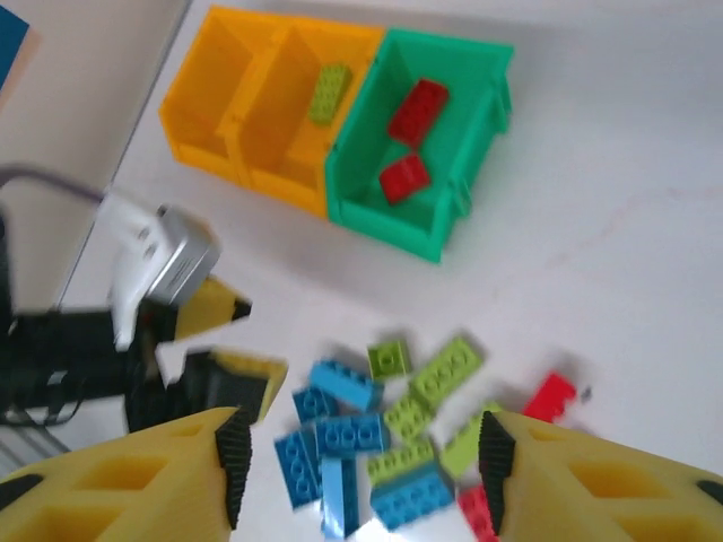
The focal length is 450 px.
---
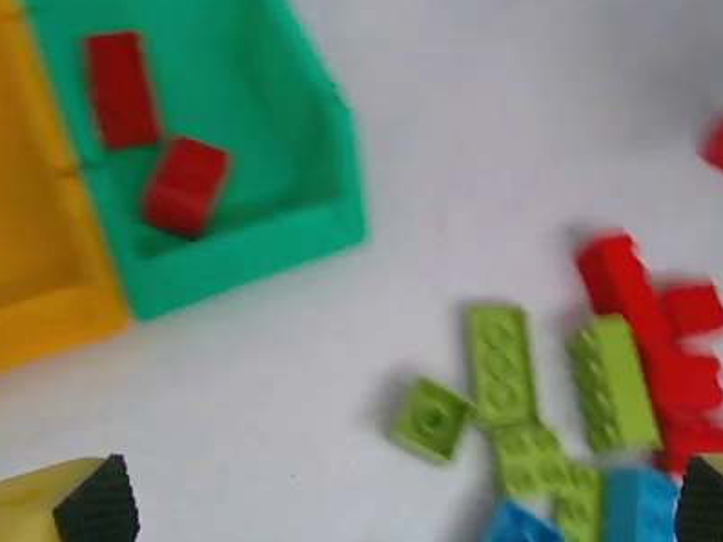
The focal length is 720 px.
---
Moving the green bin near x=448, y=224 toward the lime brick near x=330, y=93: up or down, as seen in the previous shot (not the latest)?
up
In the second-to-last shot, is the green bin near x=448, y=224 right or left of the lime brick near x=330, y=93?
right
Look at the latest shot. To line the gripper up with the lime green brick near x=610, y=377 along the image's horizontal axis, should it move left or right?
right
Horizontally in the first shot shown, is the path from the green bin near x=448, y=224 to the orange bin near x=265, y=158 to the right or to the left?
left
